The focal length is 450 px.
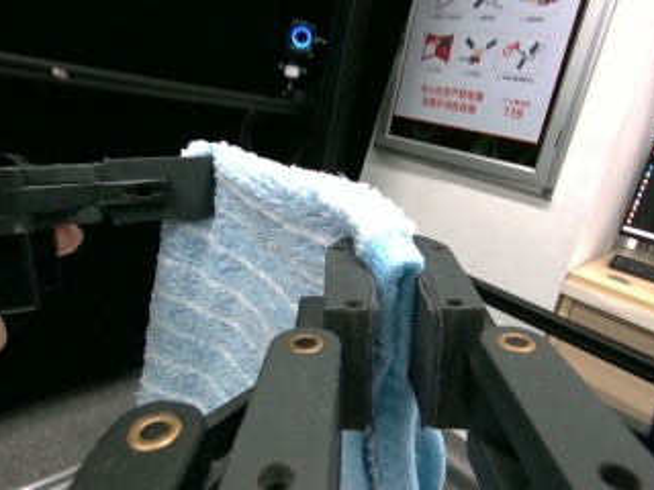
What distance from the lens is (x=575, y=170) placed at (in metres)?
1.12

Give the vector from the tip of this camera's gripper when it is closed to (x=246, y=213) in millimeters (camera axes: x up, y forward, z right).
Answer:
(19, 59, -44)

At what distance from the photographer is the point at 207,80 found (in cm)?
116.0

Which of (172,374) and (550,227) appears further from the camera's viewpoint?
(550,227)

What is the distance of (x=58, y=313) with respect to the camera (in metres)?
1.26

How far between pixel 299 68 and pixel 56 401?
1.28m

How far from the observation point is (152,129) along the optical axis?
1.14 meters

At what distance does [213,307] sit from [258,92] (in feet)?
3.92

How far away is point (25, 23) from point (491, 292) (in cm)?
110.7

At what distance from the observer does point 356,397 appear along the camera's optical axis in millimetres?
80

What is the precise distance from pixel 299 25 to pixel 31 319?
3.530 feet

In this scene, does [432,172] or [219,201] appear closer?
[219,201]

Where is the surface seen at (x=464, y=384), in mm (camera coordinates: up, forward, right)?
(-25, 78, 25)

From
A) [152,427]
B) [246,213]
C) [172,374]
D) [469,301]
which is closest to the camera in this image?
[152,427]

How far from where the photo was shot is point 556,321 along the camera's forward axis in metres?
0.91

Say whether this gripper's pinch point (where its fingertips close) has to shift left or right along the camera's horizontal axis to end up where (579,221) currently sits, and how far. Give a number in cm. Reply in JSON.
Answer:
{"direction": "right", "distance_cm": 64.7}

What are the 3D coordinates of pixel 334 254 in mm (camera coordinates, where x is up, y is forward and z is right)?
(-2, 103, 2)

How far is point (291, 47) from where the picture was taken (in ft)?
4.07

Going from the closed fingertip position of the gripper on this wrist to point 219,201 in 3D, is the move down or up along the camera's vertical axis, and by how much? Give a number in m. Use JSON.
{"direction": "up", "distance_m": 0.024}

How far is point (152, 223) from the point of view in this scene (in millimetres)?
1338

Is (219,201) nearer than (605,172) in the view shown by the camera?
Yes

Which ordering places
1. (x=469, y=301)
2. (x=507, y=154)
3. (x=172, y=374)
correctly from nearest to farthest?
1. (x=469, y=301)
2. (x=172, y=374)
3. (x=507, y=154)

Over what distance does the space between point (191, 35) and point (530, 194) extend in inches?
38.39

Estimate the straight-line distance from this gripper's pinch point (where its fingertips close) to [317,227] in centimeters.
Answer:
3.3

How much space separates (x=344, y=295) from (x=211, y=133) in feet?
4.12

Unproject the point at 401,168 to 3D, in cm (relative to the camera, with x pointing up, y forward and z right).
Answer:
(26.0, 149.7, 25.4)

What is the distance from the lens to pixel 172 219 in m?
0.17
